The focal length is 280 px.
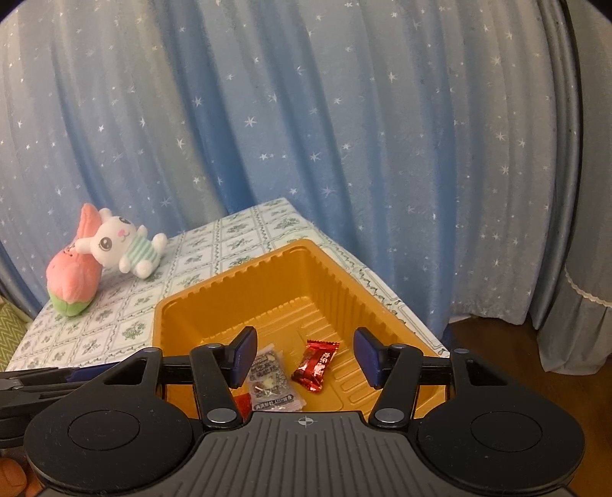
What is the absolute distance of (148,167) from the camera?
70.1cm

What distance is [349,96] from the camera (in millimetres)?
624

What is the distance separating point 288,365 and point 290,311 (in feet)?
0.268

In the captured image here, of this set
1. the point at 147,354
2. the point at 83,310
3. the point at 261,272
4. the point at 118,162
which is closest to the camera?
the point at 147,354

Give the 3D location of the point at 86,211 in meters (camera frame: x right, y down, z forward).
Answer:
(-0.458, -0.112, 0.467)

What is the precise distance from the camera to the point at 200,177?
0.647 metres

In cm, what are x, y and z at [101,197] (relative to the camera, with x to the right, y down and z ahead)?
(-68.6, -22.6, 77.3)

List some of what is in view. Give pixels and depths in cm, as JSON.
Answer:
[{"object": "ribbed orange plastic tray", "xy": [199, 302], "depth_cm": 32.7}]

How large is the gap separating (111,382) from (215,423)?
3.8 cm

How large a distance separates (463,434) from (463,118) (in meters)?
0.898

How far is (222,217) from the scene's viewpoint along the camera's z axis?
71.5cm

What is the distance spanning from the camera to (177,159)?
626mm

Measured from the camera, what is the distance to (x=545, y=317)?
2.804 feet

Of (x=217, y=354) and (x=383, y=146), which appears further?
(x=383, y=146)

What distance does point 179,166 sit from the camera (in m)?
0.637

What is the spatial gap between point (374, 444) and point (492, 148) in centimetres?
97.4

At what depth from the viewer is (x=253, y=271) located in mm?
342

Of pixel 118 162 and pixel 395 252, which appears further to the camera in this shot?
pixel 395 252
